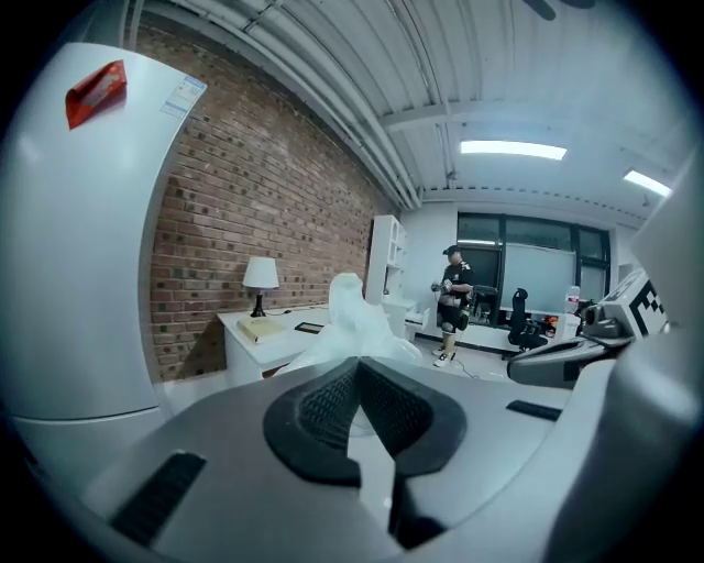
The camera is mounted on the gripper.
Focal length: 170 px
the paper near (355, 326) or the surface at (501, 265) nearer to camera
the paper near (355, 326)
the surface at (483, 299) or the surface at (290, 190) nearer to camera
the surface at (290, 190)
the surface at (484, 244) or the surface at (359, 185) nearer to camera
the surface at (359, 185)
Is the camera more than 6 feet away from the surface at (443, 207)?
yes
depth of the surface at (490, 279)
8.8 feet
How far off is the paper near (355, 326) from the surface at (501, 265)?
12.1 feet
